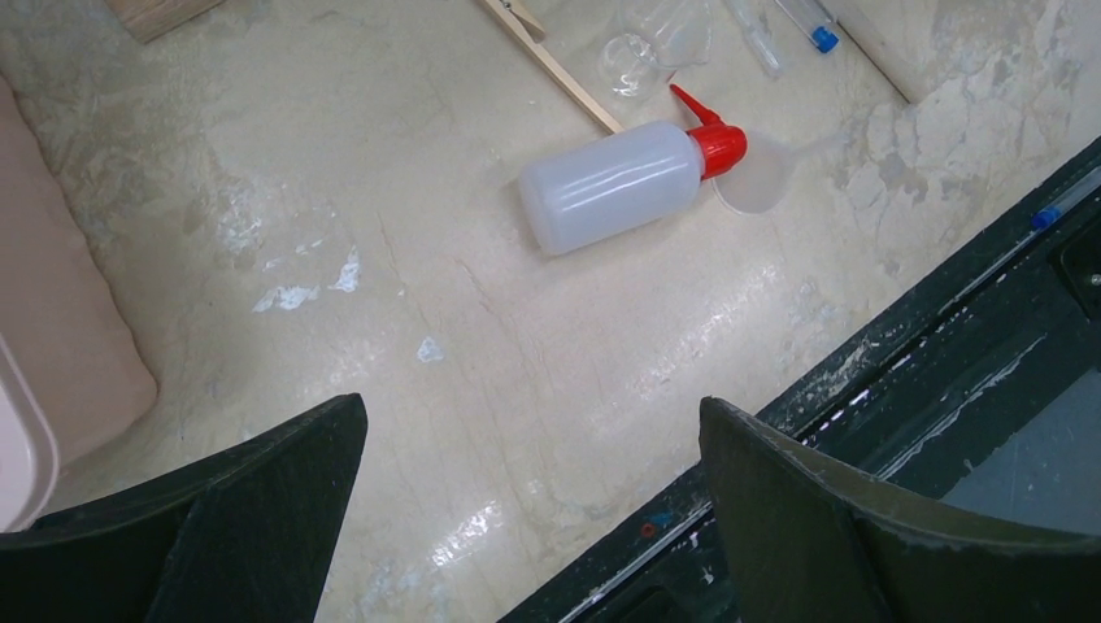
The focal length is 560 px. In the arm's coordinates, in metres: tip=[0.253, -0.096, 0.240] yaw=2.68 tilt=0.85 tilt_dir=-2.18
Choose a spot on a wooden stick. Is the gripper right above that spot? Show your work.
Wooden stick: at (514, 26)
Going straight down, the gripper lands at: (488, 351)
Offset right in the picture: about 0.013 m
Offset up in the picture: about 0.210 m
Picture right, in the arm's axes = (cos(yaw), sin(yaw)) = (cos(2.68), sin(2.68)) = (-0.895, 0.445)
Picture up, in the arm's axes = (-sin(yaw), cos(yaw)) = (-0.445, -0.895)
Move = offset right * picture right + offset up * picture up = 0.013 * (-0.895, 0.445) + 0.210 * (-0.445, -0.895) = (-0.105, -0.182) m
Goal = tip + move = (0.253, -0.096) + (-0.105, -0.182) = (0.148, -0.278) m
Length of the move = sqrt((-0.105)^2 + (-0.182)^2) = 0.210 m
Lined up (within 0.02 m)? 0.210 >= 0.02, so no
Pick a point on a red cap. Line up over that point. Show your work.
Red cap: at (721, 139)
Going straight down, the gripper lands at: (488, 351)
Offset right in the picture: about 0.145 m
Offset up in the picture: about 0.138 m
Picture right, in the arm's axes = (cos(yaw), sin(yaw)) = (cos(2.68), sin(2.68)) = (-0.895, 0.445)
Picture up, in the arm's axes = (-sin(yaw), cos(yaw)) = (-0.445, -0.895)
Move = offset right * picture right + offset up * picture up = 0.145 * (-0.895, 0.445) + 0.138 * (-0.445, -0.895) = (-0.191, -0.059) m
Goal = tip + move = (0.253, -0.096) + (-0.191, -0.059) = (0.062, -0.155) m
Length of the move = sqrt((-0.191)^2 + (-0.059)^2) = 0.200 m
Lined up before moving (within 0.02 m)? 0.200 >= 0.02, so no
